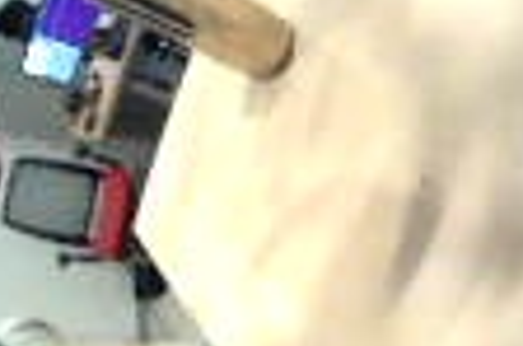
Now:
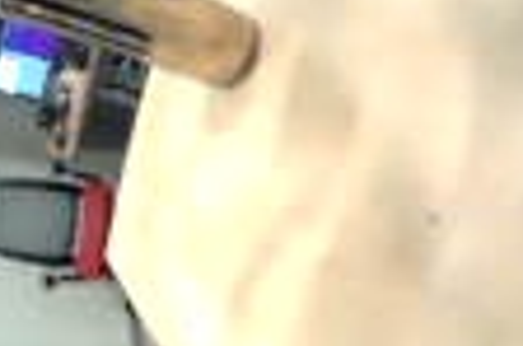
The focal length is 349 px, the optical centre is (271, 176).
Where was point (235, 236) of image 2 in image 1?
[267, 203]
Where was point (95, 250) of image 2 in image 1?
[114, 229]
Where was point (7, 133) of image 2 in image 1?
[36, 114]
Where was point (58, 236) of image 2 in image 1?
[76, 216]
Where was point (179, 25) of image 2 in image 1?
[225, 22]
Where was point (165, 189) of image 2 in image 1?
[201, 166]
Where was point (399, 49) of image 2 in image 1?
[414, 54]
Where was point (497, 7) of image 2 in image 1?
[493, 25]
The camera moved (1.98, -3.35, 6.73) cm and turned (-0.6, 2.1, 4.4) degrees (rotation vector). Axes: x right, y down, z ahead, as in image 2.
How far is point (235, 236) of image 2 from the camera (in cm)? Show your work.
Same point in image 1: (267, 203)
Lens distortion: small
Without the rotation = (267, 203) rotated by (0.6, -2.1, -4.4) degrees = (256, 200)
Parallax in y = 200 - 236 = -36 px
Pixels from centre = 200 - 176 = 24 px
Depth = (focal length · move down - pixels from centre · move ahead) / parallax = (349 · (-3.35) - 24 · 6.73) / (-36) = (-1169.15 - 161.52) / (-36) = -1330.67 / (-36) = 37.0 cm
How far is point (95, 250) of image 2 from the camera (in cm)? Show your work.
Same point in image 1: (114, 229)
Lens distortion: too large to triangulate
Estimated depth ≈ 163.4 cm
